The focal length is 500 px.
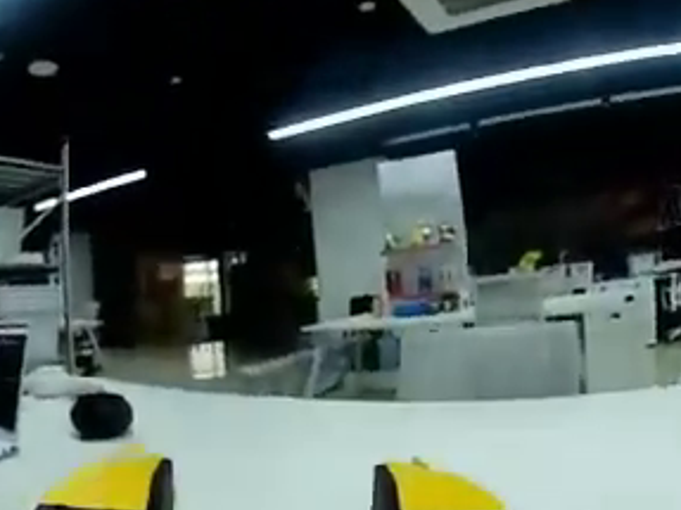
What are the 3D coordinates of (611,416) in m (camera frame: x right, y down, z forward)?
(0.494, 0.290, 0.777)

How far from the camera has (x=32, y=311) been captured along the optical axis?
2.355m

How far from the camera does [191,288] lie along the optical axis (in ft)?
17.751

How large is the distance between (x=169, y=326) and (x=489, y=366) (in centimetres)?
486.5

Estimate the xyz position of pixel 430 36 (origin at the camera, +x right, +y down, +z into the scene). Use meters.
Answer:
(0.628, -1.418, 3.050)

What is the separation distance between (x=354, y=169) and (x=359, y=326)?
2.756 metres

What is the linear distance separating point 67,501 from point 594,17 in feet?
11.885

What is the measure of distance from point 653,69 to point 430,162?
242.1 centimetres

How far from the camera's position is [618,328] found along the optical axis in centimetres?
288.1

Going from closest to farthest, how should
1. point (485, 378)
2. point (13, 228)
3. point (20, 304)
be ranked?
1. point (485, 378)
2. point (20, 304)
3. point (13, 228)

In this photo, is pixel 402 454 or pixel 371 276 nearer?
pixel 402 454

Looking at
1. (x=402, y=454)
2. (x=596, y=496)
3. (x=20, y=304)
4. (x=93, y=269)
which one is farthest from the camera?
(x=93, y=269)

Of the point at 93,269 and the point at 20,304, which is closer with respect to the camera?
the point at 20,304

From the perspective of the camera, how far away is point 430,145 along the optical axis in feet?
17.841

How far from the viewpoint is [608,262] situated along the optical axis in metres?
4.814

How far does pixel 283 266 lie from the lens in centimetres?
559.7

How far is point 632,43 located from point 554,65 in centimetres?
68.9

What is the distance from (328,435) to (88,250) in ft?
18.092

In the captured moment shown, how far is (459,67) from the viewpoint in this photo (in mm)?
3529

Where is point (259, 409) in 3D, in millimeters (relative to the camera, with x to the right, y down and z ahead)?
(-187, 375, 1163)

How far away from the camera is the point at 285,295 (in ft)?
18.261

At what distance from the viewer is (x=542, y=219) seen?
5.049m

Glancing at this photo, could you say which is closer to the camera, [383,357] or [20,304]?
[20,304]
